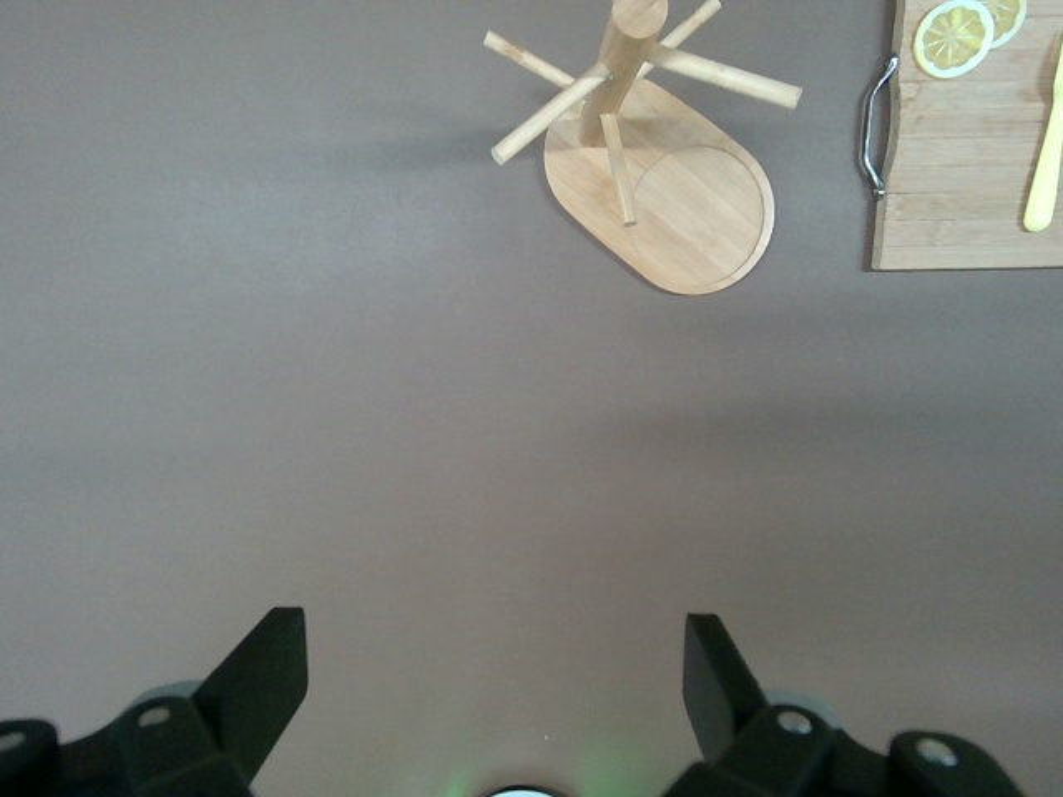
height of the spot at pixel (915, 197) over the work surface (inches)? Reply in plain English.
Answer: It's 0.6 inches up.
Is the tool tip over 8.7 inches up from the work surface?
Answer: Yes.
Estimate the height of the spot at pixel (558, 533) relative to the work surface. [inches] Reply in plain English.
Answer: It's 0.0 inches up.
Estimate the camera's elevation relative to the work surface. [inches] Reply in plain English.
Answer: It's 23.6 inches up.
